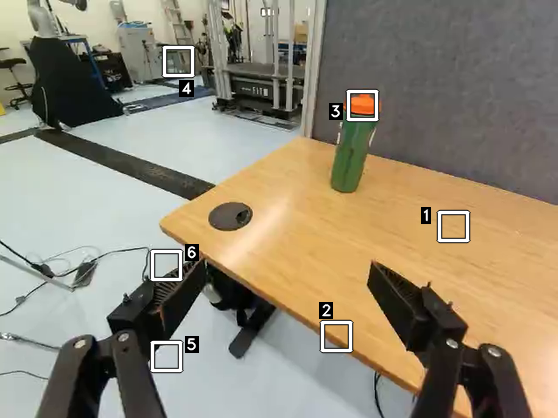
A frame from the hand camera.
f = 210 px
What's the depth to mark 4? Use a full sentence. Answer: In this image, the depth of mark 4 is roughly 523.7 cm.
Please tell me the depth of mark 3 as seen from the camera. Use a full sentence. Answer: The picture puts mark 3 at a depth of 40.0 cm.
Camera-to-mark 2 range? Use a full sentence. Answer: Measured from the camera, mark 2 is 27.2 cm away.
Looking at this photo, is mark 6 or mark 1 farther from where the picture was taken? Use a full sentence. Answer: Of mark 6 and mark 1, the one sitting further away is mark 6.
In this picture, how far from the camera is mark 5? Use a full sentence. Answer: The range from the camera to mark 5 is 83.8 cm.
